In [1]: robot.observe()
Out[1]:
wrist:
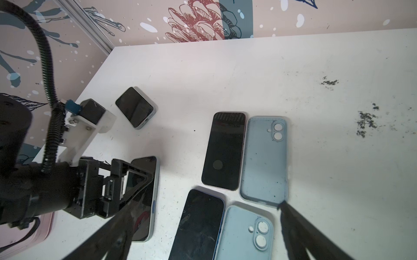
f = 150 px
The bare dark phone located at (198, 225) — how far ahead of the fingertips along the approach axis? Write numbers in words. nine centimetres
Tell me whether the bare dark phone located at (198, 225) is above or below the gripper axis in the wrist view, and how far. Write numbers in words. down sixteen centimetres
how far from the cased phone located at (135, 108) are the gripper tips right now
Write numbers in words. forty centimetres
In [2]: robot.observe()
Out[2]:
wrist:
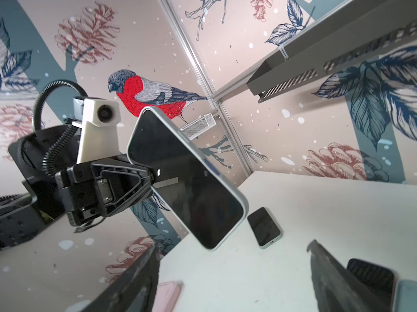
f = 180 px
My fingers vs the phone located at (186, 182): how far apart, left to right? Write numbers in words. left five centimetres
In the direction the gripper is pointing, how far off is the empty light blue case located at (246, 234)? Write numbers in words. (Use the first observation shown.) seven centimetres
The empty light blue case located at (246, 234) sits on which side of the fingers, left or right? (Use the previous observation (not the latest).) right
